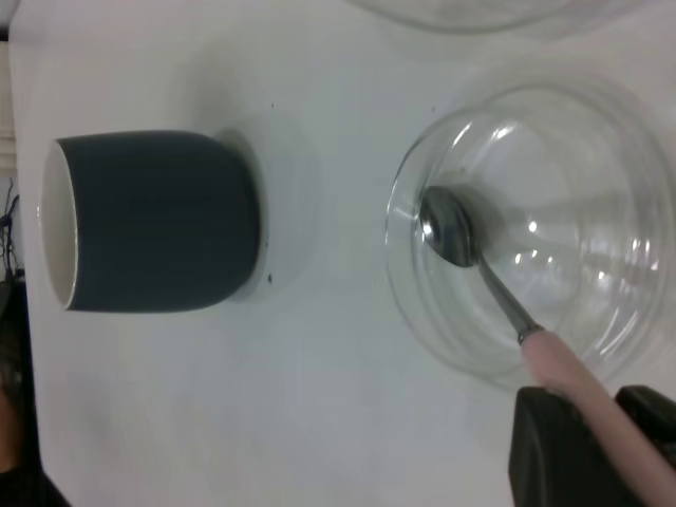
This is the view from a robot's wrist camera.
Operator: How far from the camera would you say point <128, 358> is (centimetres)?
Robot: 53.1 cm
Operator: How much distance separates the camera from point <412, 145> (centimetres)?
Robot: 22.6 cm
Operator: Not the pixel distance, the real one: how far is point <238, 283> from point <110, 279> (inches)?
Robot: 2.7 in
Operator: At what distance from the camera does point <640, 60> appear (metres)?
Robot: 0.157 m
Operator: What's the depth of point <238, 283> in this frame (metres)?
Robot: 0.339 m
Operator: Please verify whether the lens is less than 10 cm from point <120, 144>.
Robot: No
